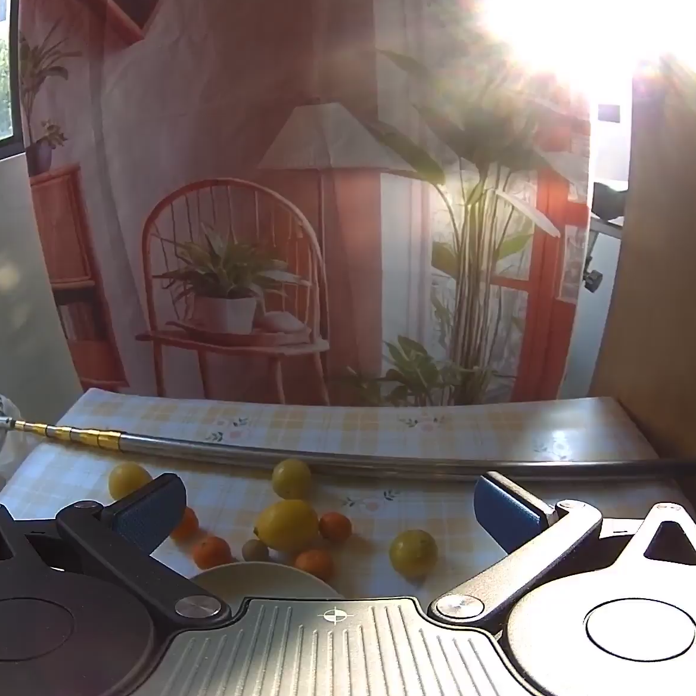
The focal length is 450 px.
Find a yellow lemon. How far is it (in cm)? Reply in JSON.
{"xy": [285, 527], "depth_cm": 41.9}
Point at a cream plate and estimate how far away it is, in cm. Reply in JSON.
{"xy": [236, 583], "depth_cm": 39.0}
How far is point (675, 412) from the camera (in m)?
0.53
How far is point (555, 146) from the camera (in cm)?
63.2
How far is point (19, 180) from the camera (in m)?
0.99
